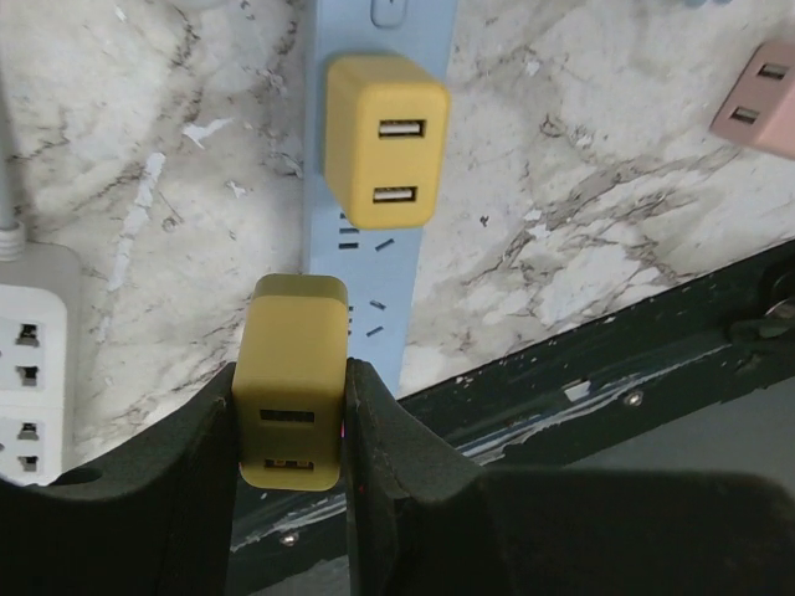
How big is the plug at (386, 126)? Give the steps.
True size ≈ 4.8 cm
Edge pixels: (384, 228), (389, 56)
Apparent size = √((389 − 384)² + (228 − 56)²) = 172 px
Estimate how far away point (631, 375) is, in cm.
33.9
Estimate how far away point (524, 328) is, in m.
0.294
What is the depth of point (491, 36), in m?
0.201
